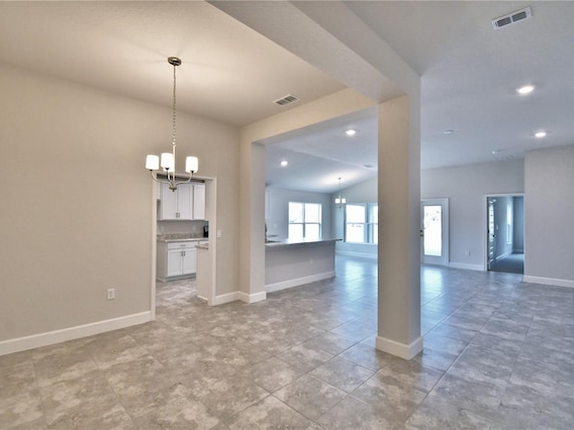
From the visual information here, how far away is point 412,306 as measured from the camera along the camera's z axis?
9.47 feet

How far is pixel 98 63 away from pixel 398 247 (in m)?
3.47

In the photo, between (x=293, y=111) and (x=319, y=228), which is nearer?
(x=293, y=111)

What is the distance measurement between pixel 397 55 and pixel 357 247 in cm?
884

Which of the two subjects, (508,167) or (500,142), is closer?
(500,142)

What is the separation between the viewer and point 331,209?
1207 cm

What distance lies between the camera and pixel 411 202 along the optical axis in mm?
2890

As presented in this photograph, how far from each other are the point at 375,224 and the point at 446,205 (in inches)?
111

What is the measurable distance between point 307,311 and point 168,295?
8.45 ft

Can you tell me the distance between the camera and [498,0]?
78.1 inches

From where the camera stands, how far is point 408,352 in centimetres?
281

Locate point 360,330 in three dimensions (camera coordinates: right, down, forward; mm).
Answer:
(890, 1405, 3550)

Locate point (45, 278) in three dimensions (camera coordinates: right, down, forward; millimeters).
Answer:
(-2569, 673, 3141)

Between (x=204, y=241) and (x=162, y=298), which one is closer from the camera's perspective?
(x=162, y=298)

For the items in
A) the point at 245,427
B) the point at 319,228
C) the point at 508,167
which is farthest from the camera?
the point at 319,228

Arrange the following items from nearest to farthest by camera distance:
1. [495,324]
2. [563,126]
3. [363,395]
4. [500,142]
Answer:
[363,395] → [495,324] → [563,126] → [500,142]

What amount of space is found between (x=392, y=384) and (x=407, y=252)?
3.78 feet

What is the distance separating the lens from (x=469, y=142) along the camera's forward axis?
5.72m

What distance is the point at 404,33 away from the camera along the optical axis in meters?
2.35

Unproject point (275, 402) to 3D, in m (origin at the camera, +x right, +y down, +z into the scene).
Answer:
(-0.08, 1.38, 2.15)

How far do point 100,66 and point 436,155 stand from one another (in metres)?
6.71

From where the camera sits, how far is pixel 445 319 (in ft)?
12.9

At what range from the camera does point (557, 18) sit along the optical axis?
2.15 metres
